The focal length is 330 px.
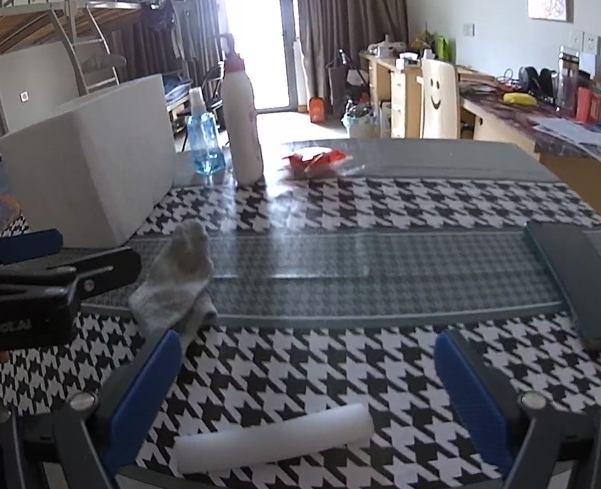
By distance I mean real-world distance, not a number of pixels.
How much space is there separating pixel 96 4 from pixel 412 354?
2.623m

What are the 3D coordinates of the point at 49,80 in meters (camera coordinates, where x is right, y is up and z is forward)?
(-2.385, 1.529, 2.171)

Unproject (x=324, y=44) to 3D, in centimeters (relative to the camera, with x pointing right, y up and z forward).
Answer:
(25.2, 220.5, 319.2)

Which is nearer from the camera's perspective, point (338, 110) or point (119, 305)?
point (119, 305)

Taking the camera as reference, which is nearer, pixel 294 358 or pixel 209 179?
pixel 294 358

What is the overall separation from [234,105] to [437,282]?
30.3 cm

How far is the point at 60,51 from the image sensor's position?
2219mm

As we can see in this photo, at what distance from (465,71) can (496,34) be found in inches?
12.94

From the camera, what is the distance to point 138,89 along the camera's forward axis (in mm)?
331

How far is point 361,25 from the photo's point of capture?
3094 mm

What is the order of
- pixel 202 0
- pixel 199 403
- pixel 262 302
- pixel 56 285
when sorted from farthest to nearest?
pixel 202 0, pixel 262 302, pixel 199 403, pixel 56 285

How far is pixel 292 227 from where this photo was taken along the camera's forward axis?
1.105 feet

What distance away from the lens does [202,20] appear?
3029 millimetres

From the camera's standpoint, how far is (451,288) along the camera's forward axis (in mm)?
246

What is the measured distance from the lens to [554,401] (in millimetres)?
148

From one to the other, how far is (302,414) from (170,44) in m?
4.186

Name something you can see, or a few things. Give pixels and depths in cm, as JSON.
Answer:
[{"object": "foam roll", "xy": [274, 437], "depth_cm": 15.6}]

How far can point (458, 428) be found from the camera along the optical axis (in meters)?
0.153
